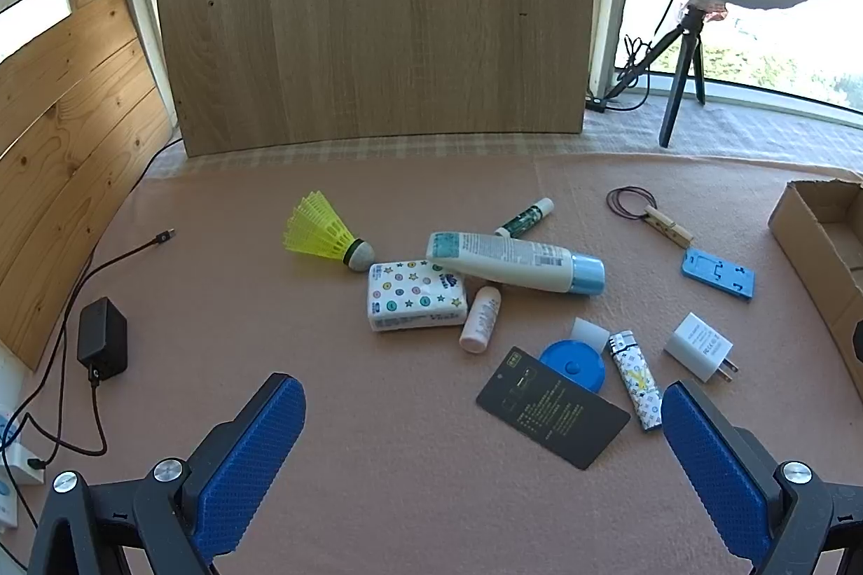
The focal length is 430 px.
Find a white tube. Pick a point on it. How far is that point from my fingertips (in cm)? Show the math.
Where the fingertips would meet: pixel (483, 362), depth ≈ 13.1 cm
White tube: pixel (495, 258), depth ≈ 32.8 cm
Ahead = object depth − fingertip depth = 32.8 − 13.1 = 19.7 cm
Right of the fingertips ≈ 0.9 cm
Down from the fingertips ≈ -2.9 cm
Total distance = √(ahead² + right² + down²) = √(19.7² + 0.9² + (-2.9)²) = 19.9 cm
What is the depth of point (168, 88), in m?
0.526
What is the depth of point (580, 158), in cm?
48.8
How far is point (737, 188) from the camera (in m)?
0.467
